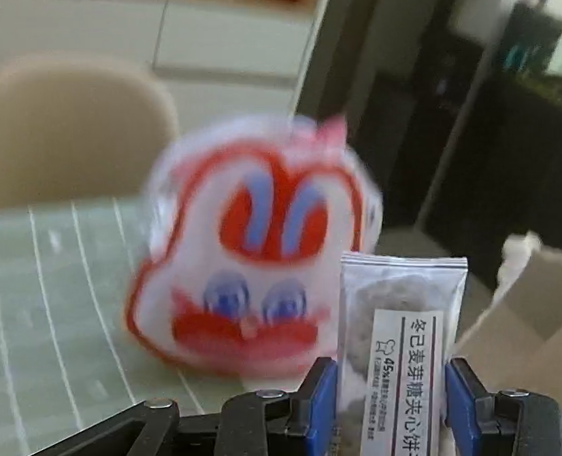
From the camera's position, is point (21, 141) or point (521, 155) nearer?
point (21, 141)

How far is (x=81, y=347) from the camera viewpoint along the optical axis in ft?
1.372

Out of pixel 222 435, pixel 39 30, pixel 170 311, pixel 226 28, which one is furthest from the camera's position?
pixel 226 28

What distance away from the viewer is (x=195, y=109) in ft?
4.303

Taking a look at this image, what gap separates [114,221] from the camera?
1.802ft

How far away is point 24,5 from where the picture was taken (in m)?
0.974

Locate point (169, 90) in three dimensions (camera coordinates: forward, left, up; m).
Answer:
(1.252, 0.295, 0.346)

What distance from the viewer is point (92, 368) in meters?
0.402

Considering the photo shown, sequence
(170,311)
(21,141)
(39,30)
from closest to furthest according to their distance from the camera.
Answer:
(170,311)
(21,141)
(39,30)

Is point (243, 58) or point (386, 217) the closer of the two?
point (243, 58)

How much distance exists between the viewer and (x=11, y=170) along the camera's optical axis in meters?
0.744

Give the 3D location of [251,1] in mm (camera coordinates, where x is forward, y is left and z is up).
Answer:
(1243, 98, 588)

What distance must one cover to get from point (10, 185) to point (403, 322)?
78.4cm

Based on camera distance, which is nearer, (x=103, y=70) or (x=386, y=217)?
(x=103, y=70)

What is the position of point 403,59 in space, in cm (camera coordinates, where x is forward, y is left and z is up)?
(281.2, -68.4, 99.6)

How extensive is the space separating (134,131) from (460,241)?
1865 millimetres

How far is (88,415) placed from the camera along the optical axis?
0.361 metres

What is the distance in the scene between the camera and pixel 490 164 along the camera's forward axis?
2.115 metres

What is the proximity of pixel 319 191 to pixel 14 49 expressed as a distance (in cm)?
100.1

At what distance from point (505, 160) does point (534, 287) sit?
1.560 metres

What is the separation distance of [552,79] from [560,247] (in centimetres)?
73.2

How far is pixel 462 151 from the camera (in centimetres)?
225.5

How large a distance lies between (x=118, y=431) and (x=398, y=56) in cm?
306.1
